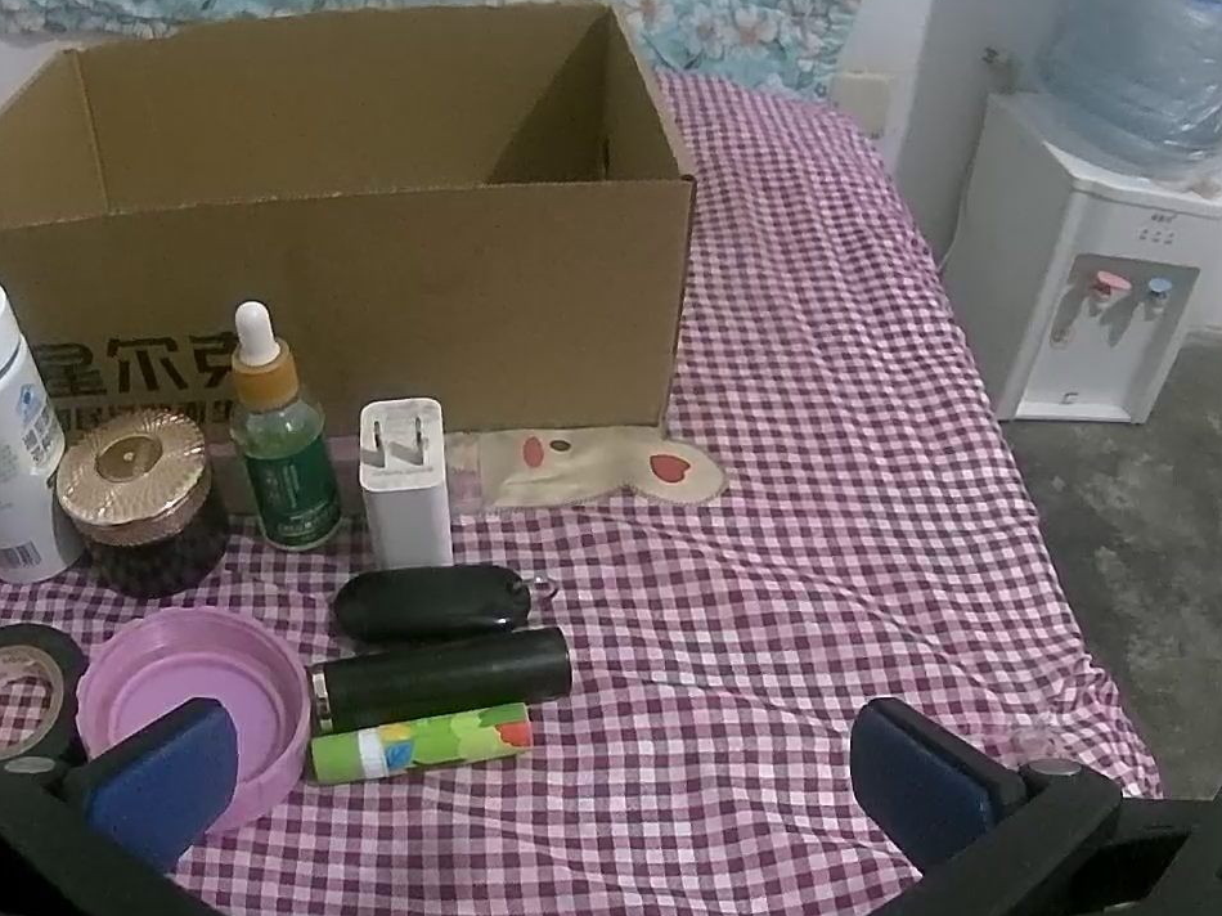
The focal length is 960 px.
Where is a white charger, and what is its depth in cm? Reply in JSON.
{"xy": [407, 481], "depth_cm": 30.1}
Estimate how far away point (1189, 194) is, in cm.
88.2
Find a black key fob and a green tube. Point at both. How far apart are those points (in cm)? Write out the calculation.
Black key fob: pixel (432, 604), depth ≈ 30.8 cm
Green tube: pixel (418, 745), depth ≈ 27.0 cm
Difference in the image plane ≈ 3.7 cm
Depth difference = 30.8 − 27.0 = 3.8 cm
Total distance = √(difference in the image plane² + depth difference²) = √(3.7² + 3.8²) = 5.3 cm
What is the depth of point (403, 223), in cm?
31.3
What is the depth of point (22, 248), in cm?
30.3
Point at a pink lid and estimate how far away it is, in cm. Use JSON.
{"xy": [200, 656], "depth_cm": 29.3}
